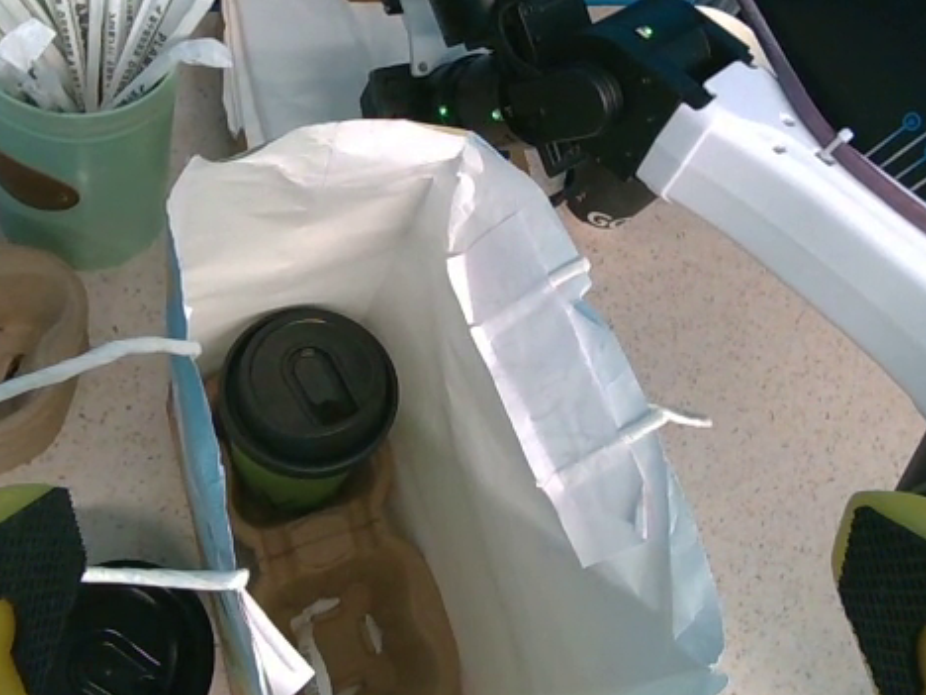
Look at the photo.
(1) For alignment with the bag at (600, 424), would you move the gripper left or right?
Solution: right
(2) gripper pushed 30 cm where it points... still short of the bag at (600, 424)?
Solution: no
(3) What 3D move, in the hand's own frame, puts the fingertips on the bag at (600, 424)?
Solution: 5.3 cm right, 10.9 cm down, 14.8 cm forward
